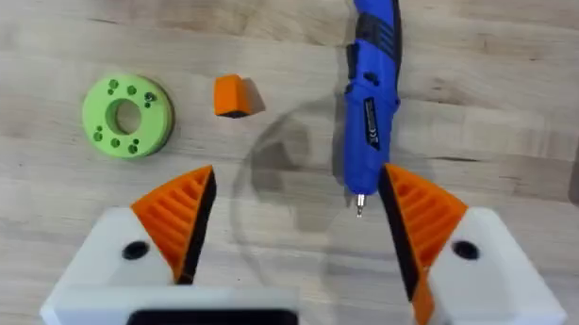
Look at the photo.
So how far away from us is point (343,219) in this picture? 38.2 cm
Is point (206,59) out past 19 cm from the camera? yes
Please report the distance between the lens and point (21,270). 39.6 cm
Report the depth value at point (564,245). 37.9 cm
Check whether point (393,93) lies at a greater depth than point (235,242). no
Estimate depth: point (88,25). 36.8 cm
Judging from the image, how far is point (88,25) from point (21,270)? 28.7 cm
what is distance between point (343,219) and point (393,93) 14.5 cm
